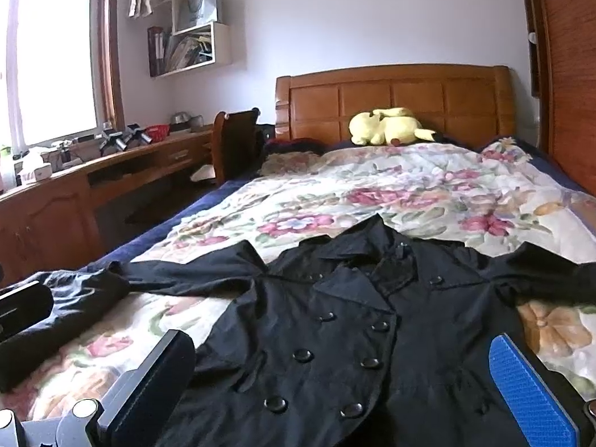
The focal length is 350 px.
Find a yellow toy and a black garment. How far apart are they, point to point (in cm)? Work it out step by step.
Yellow toy: pixel (393, 127), depth ≈ 174.2 cm
Black garment: pixel (343, 393), depth ≈ 35.5 cm
Offset in the image plane ≈ 76.3 cm
Depth offset = 174.2 - 35.5 = 138.7 cm
Distance = √(offset in the image plane² + depth offset²) = √(76.3² + 138.7²) = 158.3 cm
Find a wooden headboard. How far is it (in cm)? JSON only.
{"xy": [469, 103], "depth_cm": 180.8}
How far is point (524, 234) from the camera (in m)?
0.74
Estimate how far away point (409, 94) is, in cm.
186.7
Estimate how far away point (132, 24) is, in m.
1.63
